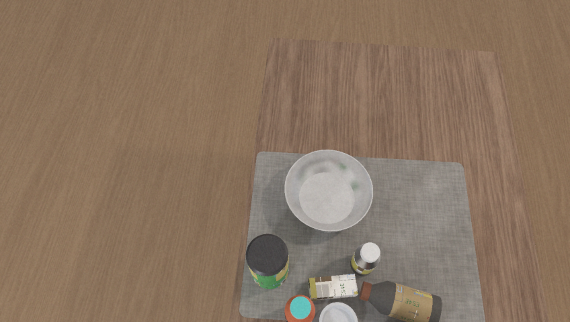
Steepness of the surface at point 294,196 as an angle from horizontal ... 45 deg
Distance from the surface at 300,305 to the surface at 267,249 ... 10 centimeters
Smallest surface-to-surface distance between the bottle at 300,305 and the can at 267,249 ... 4 centimeters
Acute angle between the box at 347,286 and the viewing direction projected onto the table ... 86 deg
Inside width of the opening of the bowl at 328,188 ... 16 centimeters
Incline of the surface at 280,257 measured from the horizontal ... 0 deg
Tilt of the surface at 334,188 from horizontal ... 0 deg
